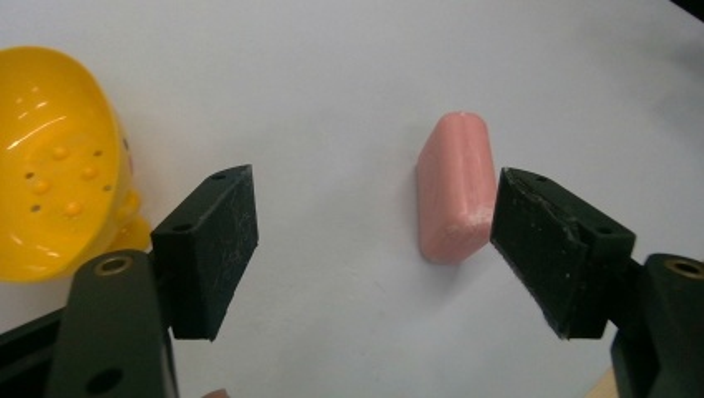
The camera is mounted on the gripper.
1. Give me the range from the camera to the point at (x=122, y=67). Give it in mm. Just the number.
254
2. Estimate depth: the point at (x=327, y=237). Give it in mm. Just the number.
214
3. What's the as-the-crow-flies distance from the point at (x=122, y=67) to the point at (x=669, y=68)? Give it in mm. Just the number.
490
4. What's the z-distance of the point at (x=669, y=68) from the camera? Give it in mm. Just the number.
355
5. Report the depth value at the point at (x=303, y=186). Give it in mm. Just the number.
229
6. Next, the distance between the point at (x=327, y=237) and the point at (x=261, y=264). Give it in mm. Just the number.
41
